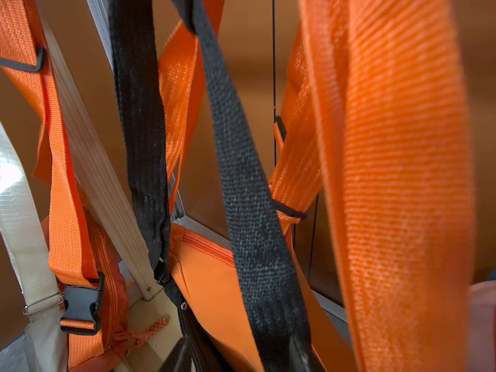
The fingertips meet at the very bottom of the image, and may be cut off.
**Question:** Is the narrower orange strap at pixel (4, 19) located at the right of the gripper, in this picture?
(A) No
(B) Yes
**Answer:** A

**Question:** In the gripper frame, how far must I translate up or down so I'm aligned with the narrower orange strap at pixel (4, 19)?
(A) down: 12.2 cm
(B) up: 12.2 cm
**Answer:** B

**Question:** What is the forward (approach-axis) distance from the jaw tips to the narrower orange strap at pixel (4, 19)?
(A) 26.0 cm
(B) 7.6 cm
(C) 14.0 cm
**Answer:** C

